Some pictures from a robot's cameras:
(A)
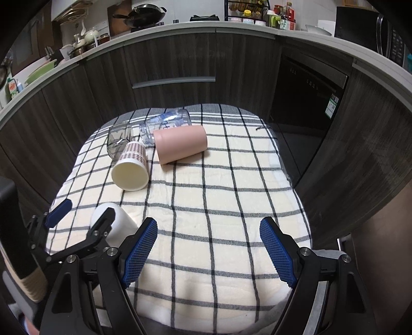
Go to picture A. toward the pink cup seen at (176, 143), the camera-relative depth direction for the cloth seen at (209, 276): farther
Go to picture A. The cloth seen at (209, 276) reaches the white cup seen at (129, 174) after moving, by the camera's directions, 14.6 cm left, 15.1 cm up and 6.6 cm forward.
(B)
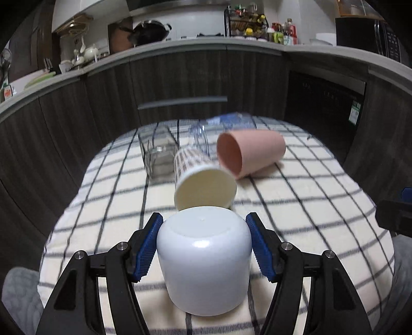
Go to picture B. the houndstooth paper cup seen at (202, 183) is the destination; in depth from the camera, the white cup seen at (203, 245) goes farther
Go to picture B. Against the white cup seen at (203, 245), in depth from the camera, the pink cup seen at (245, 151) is farther.
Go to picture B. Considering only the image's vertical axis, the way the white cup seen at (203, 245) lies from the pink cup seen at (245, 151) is down.
